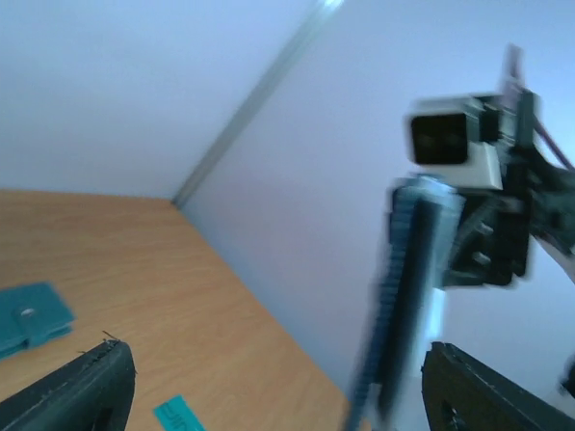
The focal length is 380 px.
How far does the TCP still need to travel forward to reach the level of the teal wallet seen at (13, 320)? Approximately 9.7 inches
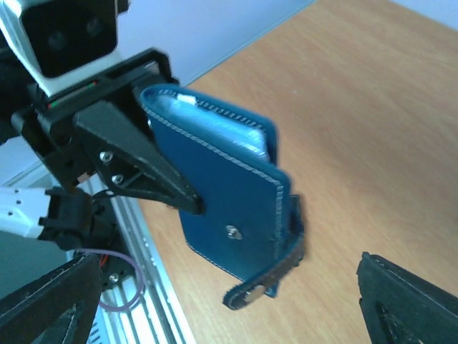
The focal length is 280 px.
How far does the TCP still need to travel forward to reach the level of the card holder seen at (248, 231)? Approximately 1.2 inches
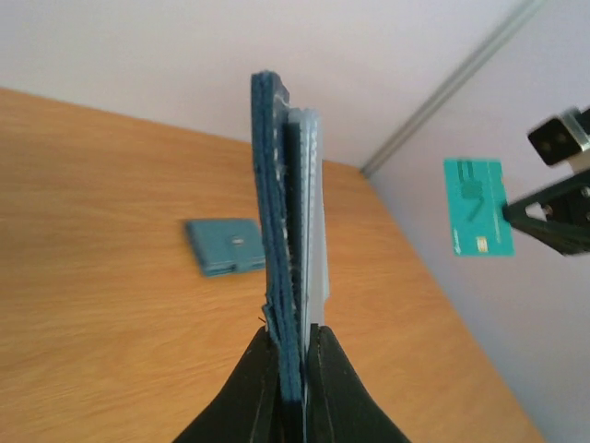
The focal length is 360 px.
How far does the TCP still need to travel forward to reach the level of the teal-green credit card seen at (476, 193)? Approximately 8.4 inches
